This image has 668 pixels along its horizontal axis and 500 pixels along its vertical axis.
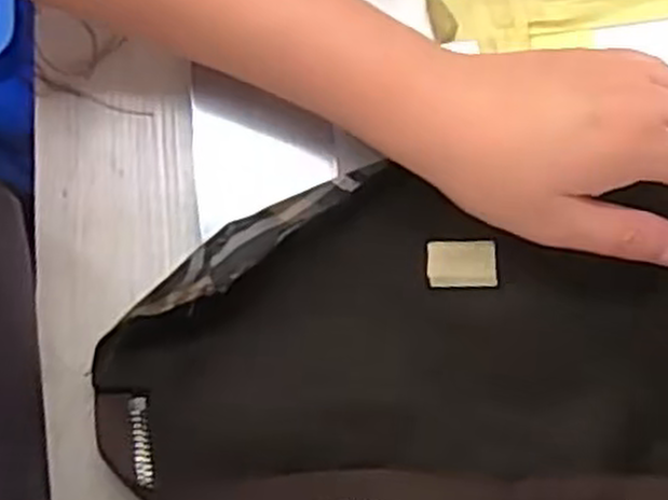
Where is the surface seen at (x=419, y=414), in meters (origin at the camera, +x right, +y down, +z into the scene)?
(0.033, 0.062, 0.335)

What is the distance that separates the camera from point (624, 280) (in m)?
0.336

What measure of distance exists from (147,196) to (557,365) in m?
0.187

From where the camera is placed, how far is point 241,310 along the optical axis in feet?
1.170

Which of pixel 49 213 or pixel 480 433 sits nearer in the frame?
pixel 480 433

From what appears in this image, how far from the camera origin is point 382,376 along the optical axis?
0.342m

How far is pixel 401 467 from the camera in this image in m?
0.329

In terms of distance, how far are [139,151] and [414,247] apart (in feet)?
0.423

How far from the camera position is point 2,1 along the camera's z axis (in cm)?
57.3

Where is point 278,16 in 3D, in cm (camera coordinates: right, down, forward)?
(-2.0, -8.5, 31.2)

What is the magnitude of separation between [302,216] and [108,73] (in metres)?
0.119

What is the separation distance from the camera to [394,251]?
350 millimetres

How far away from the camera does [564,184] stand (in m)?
0.302

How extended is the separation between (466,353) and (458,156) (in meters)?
0.080

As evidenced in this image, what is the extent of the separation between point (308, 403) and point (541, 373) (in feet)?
0.296

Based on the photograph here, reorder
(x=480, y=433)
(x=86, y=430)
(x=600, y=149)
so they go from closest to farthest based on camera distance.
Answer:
(x=600, y=149), (x=480, y=433), (x=86, y=430)

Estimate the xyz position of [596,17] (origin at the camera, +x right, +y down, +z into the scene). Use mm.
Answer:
(117, -104, 370)

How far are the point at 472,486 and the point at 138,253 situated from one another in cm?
16.9

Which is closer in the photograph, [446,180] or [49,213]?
[446,180]

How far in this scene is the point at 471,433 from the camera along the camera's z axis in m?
0.329

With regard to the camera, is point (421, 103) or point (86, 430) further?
point (86, 430)

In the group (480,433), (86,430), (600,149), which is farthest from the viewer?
(86,430)

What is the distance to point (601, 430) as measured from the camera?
325 millimetres
